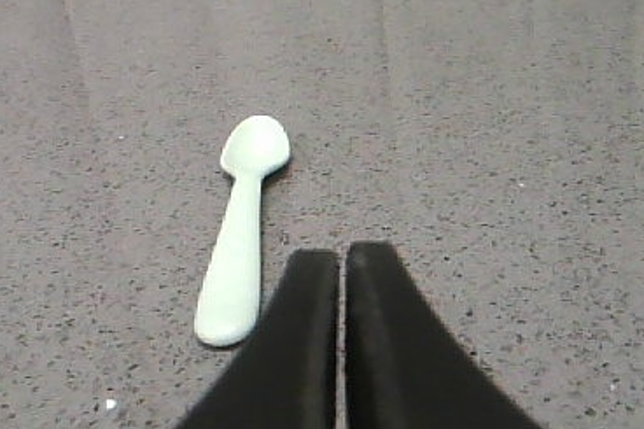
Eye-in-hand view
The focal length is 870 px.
(1) What is the forward (approach-axis) distance from the jaw tips to the spoon near (x=256, y=149)? No need to be exact.
Solution: 27 centimeters
(2) How far apart sideways are the gripper tips and the spoon near (x=256, y=149), and in what direction? No need to be exact.
Solution: 3 centimeters to the left
